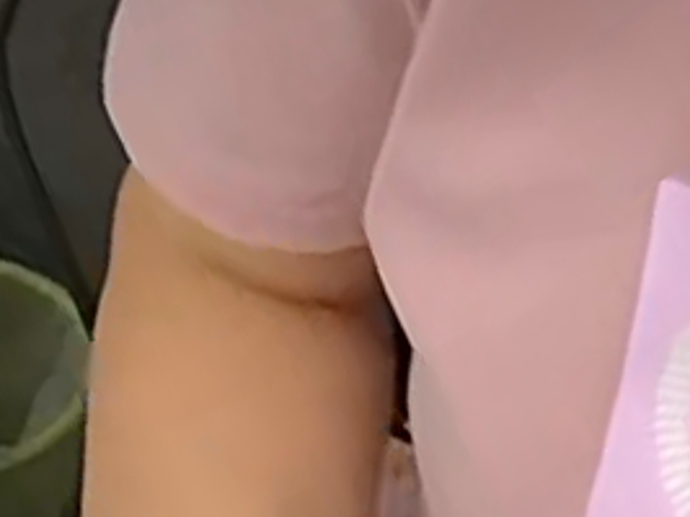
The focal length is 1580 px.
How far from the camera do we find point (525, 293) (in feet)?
0.876

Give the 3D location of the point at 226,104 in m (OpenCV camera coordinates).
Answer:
(-0.023, -0.030, 0.309)

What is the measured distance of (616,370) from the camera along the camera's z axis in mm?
264

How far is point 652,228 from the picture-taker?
0.247 meters

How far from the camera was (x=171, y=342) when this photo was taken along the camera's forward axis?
0.383 m

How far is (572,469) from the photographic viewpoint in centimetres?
27.9

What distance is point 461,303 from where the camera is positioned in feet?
0.913

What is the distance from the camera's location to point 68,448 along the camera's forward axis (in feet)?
4.381

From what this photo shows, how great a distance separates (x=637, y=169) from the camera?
247 mm

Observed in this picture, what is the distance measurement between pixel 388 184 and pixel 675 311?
61 mm

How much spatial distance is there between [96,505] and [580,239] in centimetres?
16.8

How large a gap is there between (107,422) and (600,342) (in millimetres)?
157

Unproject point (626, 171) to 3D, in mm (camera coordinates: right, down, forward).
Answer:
(43, -13, 247)

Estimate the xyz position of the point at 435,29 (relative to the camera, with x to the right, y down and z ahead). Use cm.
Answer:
(1.5, -3.7, 26.3)

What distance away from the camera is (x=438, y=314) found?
0.289 m
